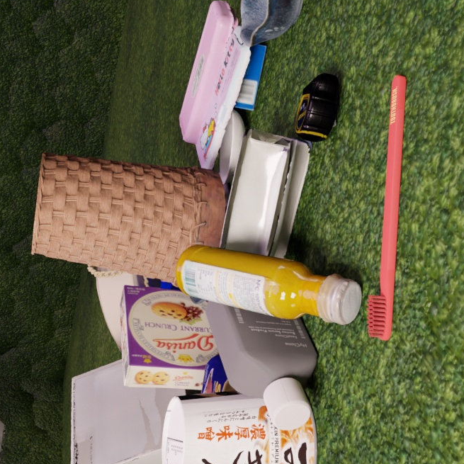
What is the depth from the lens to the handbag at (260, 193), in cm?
73.4
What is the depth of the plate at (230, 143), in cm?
89.1
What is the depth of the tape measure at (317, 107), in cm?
63.6
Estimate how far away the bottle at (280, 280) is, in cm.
59.7
